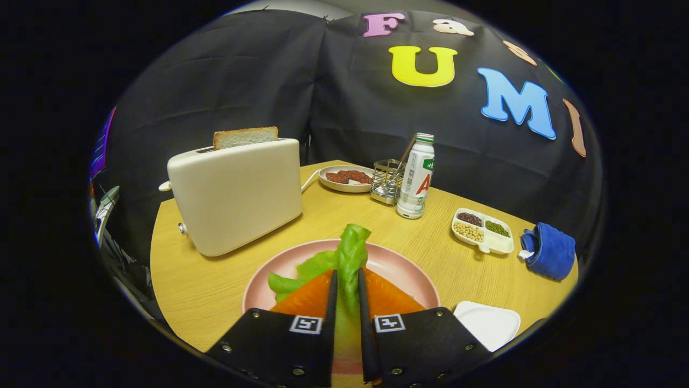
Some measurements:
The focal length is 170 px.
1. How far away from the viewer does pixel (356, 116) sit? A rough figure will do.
Roughly 726 millimeters
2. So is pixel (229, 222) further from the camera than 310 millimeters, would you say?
No
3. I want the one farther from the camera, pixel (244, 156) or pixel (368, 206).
Pixel (368, 206)
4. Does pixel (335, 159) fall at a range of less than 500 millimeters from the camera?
No
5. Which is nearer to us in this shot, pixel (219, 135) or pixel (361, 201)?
Pixel (219, 135)
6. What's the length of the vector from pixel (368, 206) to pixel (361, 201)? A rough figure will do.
Roughly 31 millimeters
